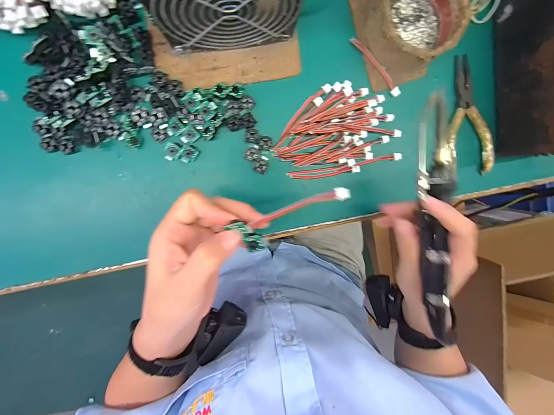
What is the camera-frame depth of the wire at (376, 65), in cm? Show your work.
Edge pixels: (353, 38), (398, 95)
Actual size parallel to the image plane ≈ 7.7 cm
Size in the image = √((398 − 353)² + (95 − 38)²) = 73 px
Focal length ≈ 260 px
Distance = focal length × actual size ÷ size in the image = 260 × 7.7 ÷ 73 = 27.4 cm
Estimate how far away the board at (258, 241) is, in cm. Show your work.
Edge pixels: (225, 230), (347, 188)
Actual size parallel to the image plane ≈ 9.3 cm
Size in the image = √((347 − 225)² + (230 − 188)²) = 129 px
Distance = focal length × actual size ÷ size in the image = 260 × 9.3 ÷ 129 = 18.7 cm
